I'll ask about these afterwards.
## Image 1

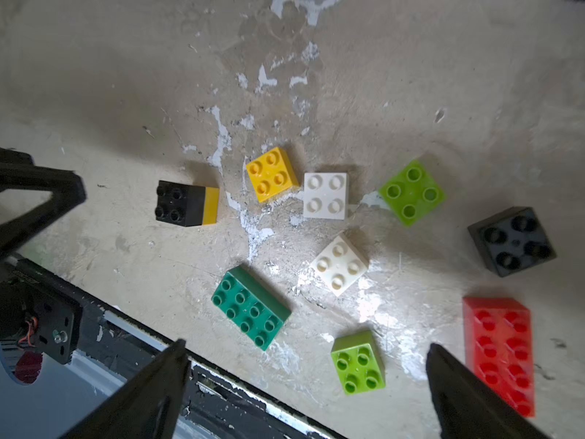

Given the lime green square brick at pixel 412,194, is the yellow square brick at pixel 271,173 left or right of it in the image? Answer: left
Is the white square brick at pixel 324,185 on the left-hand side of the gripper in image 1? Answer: no
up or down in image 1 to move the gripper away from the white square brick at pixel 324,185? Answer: down
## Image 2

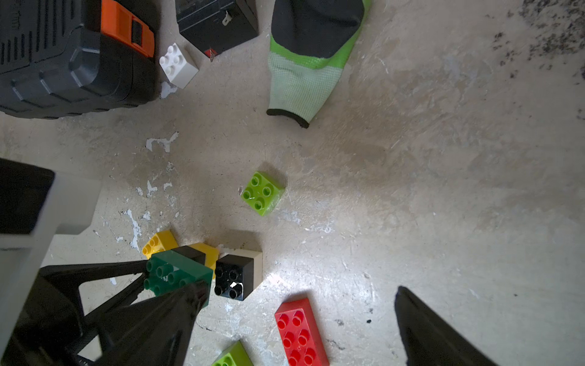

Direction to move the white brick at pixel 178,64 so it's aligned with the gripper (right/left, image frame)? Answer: right
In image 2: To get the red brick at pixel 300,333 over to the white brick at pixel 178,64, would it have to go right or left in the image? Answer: left
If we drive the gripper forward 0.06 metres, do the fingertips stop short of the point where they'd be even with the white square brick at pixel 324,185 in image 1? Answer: yes
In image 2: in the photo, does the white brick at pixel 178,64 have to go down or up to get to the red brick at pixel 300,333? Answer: down
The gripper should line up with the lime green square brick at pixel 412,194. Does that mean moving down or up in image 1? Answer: up
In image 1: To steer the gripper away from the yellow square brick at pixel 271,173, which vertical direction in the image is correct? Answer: down
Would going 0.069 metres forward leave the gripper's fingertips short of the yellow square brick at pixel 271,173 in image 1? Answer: yes
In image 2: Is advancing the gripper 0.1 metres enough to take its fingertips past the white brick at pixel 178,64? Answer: no
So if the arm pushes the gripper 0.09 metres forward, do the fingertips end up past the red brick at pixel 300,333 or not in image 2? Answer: yes
